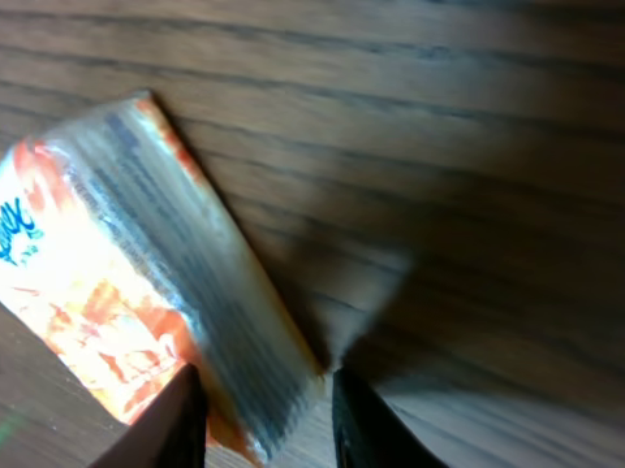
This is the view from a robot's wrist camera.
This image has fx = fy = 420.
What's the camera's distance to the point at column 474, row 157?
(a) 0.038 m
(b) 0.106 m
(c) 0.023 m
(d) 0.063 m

(d) 0.063 m

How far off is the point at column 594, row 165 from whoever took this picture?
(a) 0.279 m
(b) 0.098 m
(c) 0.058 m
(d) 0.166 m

(c) 0.058 m

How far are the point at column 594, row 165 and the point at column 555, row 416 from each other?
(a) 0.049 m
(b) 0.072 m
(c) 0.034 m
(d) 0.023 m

(a) 0.049 m

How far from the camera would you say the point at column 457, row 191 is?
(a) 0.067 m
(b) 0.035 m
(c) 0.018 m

(a) 0.067 m

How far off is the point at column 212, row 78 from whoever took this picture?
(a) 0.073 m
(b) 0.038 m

(a) 0.073 m

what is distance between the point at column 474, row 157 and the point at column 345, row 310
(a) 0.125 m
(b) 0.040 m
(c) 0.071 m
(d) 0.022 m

(b) 0.040 m

